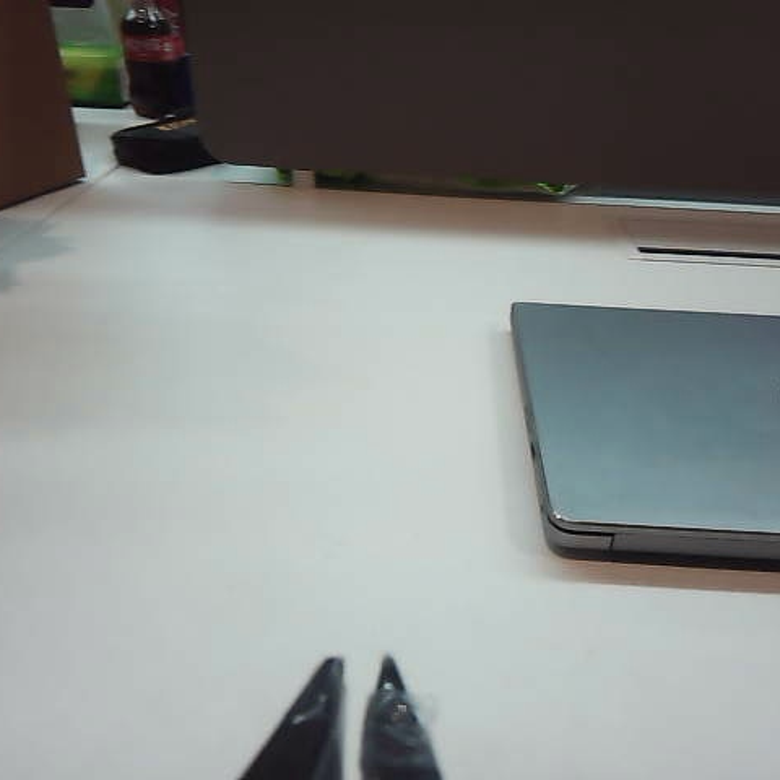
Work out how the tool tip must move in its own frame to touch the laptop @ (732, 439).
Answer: Right: 15.8 centimeters, down: 12.3 centimeters, forward: 25.3 centimeters
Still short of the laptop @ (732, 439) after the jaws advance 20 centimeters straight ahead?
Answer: Yes
